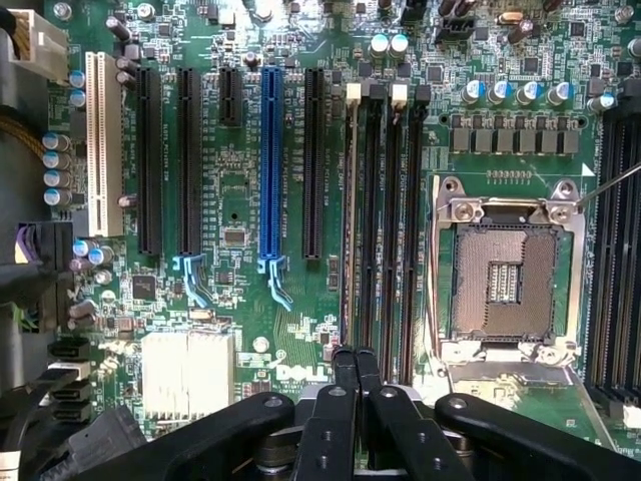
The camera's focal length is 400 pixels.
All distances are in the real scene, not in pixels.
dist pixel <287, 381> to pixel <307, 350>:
2.0 cm
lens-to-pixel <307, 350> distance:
20.2 cm
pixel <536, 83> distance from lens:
18.0 cm
